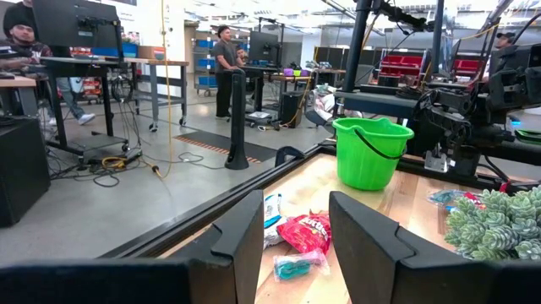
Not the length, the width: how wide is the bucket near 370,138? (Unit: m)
0.132 metres
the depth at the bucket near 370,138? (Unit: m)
0.519 metres
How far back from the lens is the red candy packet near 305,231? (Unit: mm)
382 millimetres
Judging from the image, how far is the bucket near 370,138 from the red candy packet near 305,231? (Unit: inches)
9.4 inches
